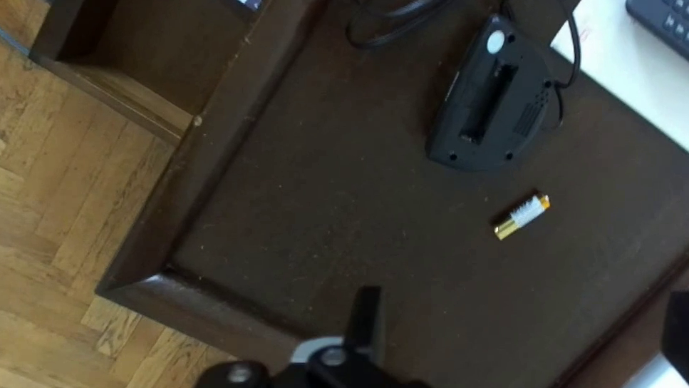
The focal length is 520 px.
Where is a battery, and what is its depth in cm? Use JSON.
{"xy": [522, 217], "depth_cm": 41.7}
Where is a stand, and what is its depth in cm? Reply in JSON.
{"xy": [306, 198], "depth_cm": 40.1}
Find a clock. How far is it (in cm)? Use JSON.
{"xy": [491, 98], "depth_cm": 34.5}
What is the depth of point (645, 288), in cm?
47.3
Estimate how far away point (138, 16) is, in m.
0.51
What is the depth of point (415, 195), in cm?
41.0
